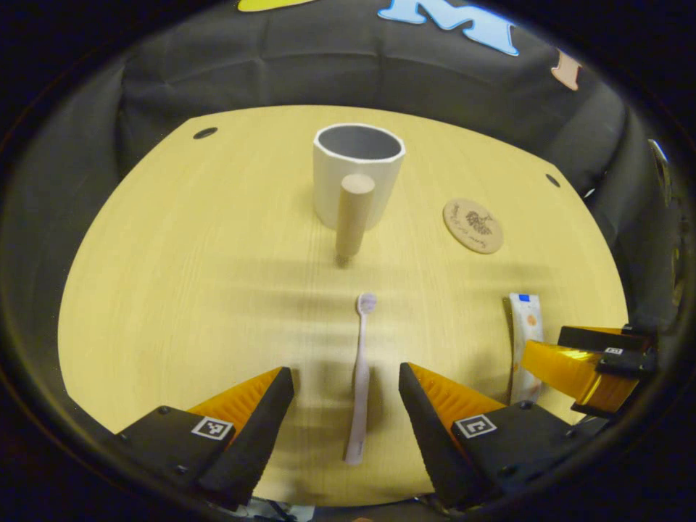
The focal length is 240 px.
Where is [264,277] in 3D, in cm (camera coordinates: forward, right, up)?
(20.2, -7.6, -1.7)

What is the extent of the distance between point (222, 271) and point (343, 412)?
179mm

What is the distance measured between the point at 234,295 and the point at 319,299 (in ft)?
0.254

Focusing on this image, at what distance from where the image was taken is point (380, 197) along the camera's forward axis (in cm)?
20.1

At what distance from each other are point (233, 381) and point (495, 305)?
10.59 inches

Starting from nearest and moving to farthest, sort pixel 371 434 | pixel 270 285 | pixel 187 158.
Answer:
pixel 371 434, pixel 270 285, pixel 187 158

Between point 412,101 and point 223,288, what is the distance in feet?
2.217

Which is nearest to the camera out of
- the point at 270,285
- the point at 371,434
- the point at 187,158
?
the point at 371,434

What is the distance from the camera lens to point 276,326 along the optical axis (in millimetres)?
180

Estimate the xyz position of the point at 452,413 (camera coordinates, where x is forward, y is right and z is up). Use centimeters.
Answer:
(7.3, 4.7, -7.5)

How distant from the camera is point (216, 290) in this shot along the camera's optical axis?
0.189 meters

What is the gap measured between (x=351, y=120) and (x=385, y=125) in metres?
0.068

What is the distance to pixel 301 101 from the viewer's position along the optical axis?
19.43 inches

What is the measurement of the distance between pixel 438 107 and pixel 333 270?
0.633 metres

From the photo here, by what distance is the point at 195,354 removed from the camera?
154 millimetres

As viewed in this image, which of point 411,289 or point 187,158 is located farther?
point 187,158

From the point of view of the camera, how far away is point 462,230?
260mm

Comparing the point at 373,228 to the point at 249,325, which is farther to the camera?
the point at 373,228

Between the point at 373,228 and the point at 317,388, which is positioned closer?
the point at 317,388

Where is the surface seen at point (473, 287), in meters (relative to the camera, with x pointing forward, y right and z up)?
(0.223, 0.135, -0.031)

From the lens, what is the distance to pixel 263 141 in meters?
0.328

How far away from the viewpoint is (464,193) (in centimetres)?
30.2

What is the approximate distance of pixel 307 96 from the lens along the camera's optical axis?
1.580ft
